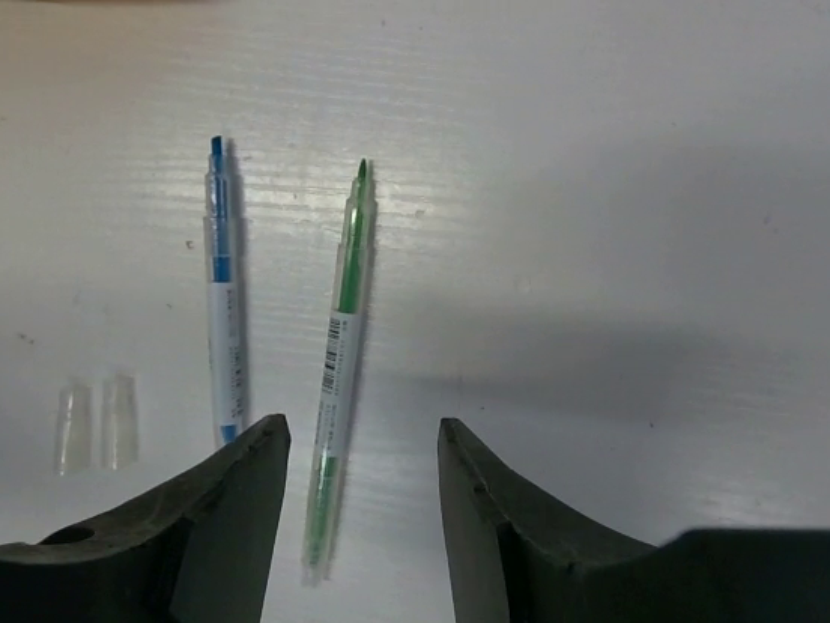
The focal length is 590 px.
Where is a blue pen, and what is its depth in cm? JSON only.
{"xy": [221, 226], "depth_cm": 18.7}
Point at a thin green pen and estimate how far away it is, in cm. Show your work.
Position in the image: (345, 330)
Endpoints: (315, 584), (365, 161)
Apparent span = √((365 − 315)² + (584 − 161)²) = 426 px
Real span ≈ 14.7 cm
Distance from the camera = focal length × real span / apparent span = 590 × 14.7 / 426 = 20.4 cm
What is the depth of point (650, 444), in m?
0.180
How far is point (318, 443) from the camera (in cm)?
20.1
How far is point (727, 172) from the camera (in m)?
0.159
